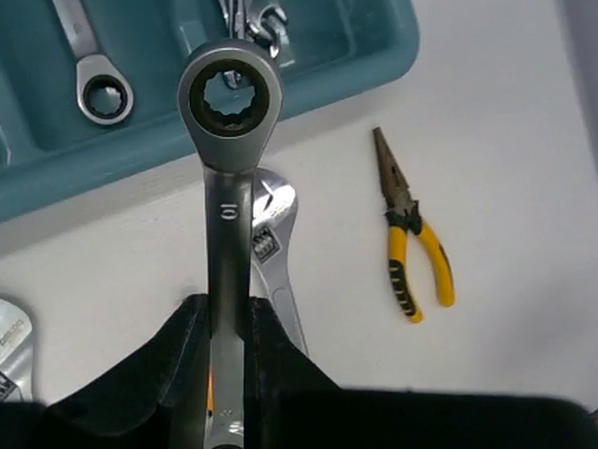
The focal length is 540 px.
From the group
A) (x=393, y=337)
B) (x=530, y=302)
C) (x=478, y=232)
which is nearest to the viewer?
(x=393, y=337)

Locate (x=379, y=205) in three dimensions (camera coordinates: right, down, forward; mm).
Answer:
(67, -15, 462)

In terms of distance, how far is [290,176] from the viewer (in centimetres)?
42.2

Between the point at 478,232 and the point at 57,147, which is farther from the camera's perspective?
the point at 478,232

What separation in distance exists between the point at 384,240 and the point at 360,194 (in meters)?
0.044

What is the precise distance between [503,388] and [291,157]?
0.309 metres

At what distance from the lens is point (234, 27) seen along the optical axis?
381 mm

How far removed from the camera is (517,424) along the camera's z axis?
0.111 feet

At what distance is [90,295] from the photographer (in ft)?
1.144

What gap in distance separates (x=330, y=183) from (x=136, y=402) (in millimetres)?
374

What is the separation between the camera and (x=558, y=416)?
0.113 ft

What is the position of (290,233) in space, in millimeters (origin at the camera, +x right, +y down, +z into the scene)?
(-7, 7, 409)

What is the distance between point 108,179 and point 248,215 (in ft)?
0.542

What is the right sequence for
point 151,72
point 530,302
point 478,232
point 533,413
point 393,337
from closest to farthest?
1. point 533,413
2. point 151,72
3. point 393,337
4. point 478,232
5. point 530,302

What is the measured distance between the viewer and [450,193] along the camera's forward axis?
49.9cm

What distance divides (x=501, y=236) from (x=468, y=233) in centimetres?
4.2

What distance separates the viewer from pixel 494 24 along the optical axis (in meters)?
0.526

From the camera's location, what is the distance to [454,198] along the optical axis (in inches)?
19.74

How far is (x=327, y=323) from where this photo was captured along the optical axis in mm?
437

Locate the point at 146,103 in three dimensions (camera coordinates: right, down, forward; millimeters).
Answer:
(-101, -80, 353)

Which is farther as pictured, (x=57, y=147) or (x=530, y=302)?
(x=530, y=302)

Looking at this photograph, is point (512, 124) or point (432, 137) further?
point (512, 124)

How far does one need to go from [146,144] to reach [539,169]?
0.417 m
